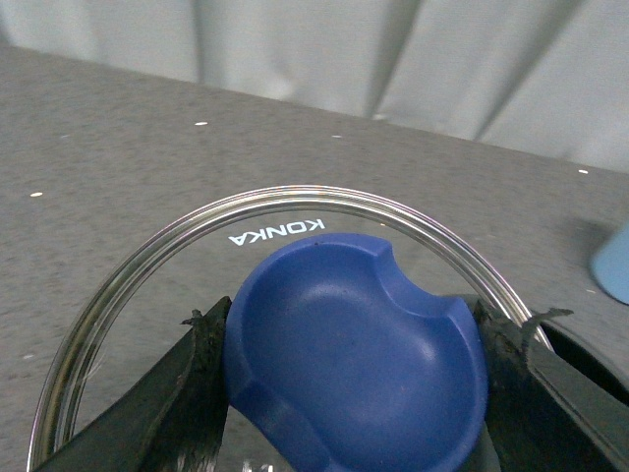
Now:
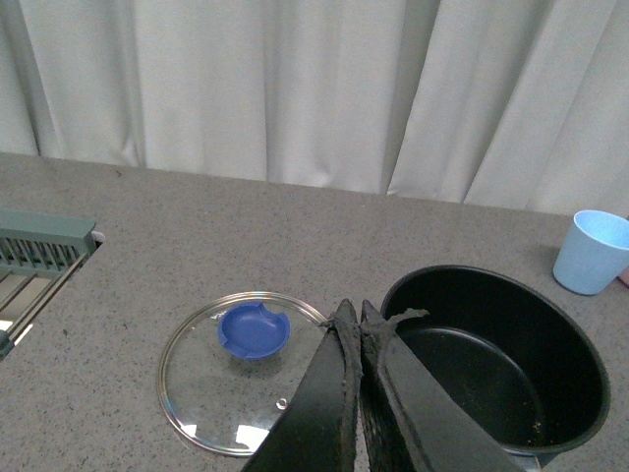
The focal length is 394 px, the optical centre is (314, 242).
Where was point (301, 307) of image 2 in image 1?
hidden
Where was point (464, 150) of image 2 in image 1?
[497, 64]
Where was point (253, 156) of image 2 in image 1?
[174, 42]
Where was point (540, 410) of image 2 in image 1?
out of view
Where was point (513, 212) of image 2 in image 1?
[544, 162]
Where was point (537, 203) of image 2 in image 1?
[579, 151]
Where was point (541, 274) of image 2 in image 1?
[574, 268]
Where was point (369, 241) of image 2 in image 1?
hidden
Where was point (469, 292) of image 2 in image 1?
hidden
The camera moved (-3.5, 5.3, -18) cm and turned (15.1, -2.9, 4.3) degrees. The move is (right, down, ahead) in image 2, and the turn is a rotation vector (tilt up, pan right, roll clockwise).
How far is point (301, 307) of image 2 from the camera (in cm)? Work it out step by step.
Match in image 1: hidden, so can't triangulate
Estimated depth ≈ 41.9 cm
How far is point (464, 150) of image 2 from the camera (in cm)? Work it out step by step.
Match in image 1: (497, 64)
Lens distortion: small
Without the rotation = (497, 64) rotated by (-15.1, 2.9, -4.3) degrees = (496, 163)
Disparity in x = 496 − 464 = 32 px
Pixels from centre = 496 − 314 = 182 px
Depth = (focal length × move right − pixels from centre × move ahead) ÷ disparity = (394 × (-3.5) − 182 × (-18)) ÷ 32 = (-1379 − (-3276)) ÷ 32 = 1897 ÷ 32 = 59.3 cm
